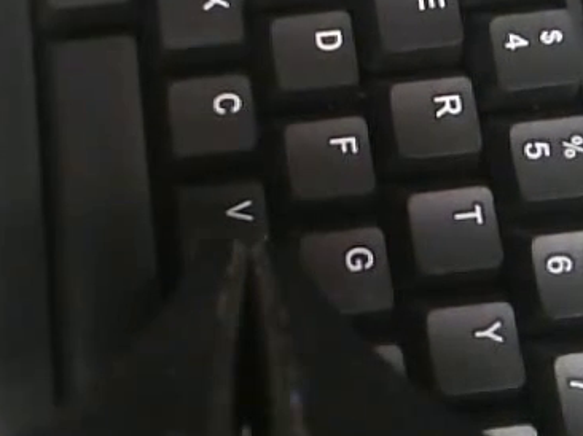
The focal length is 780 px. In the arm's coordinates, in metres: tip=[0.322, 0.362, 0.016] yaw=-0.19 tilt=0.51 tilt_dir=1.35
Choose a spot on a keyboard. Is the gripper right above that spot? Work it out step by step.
Keyboard: at (399, 8)
Where the gripper would land: (245, 332)
Error right in the picture ≈ 0.026 m
Error up in the picture ≈ 0.055 m
Picture right, in the arm's axes = (cos(yaw), sin(yaw)) = (cos(-0.19), sin(-0.19)) = (0.982, -0.189)
Picture up, in the arm's axes = (-sin(yaw), cos(yaw)) = (0.189, 0.982)
Move = error right · picture right + error up · picture up = 0.026 · (0.982, -0.189) + 0.055 · (0.189, 0.982) = (0.036, 0.049) m
New position = tip + move = (0.322, 0.362) + (0.036, 0.049) = (0.358, 0.411) m
Distance to move = √(0.036² + 0.049²) = 0.061 m
Lined up (within 0.02 m)? 0.061 ≥ 0.02, so no
